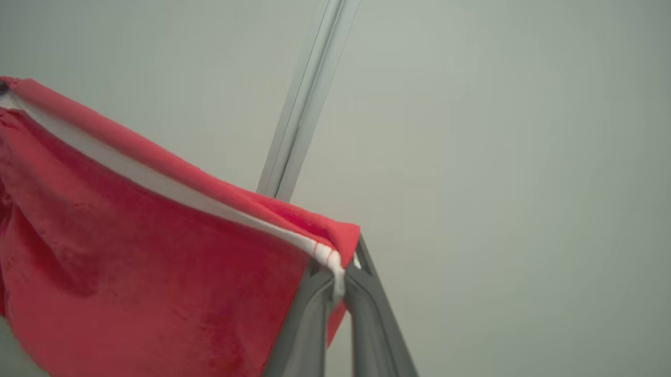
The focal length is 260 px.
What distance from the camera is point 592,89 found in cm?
37.0

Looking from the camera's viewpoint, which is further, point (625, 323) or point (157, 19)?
point (157, 19)

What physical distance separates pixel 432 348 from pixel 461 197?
26.0 cm

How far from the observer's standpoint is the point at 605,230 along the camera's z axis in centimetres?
36.5

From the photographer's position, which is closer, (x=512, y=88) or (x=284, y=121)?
(x=512, y=88)

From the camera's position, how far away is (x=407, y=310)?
1.415ft

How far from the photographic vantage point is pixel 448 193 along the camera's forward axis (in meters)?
0.419

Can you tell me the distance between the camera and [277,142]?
0.488m

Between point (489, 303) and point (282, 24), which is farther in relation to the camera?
point (282, 24)

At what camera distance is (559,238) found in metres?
0.380

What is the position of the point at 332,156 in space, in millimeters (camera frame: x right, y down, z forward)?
(-6, -55, 464)

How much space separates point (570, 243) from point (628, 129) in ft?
0.586

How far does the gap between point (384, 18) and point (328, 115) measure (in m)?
0.174

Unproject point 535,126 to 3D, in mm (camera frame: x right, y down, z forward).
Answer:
(296, -91, 389)

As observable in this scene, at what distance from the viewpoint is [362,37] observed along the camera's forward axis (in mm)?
449

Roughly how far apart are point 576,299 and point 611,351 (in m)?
0.099

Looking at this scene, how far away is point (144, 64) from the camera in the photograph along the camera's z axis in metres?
0.542

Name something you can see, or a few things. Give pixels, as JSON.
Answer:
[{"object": "garment", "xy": [129, 275]}]
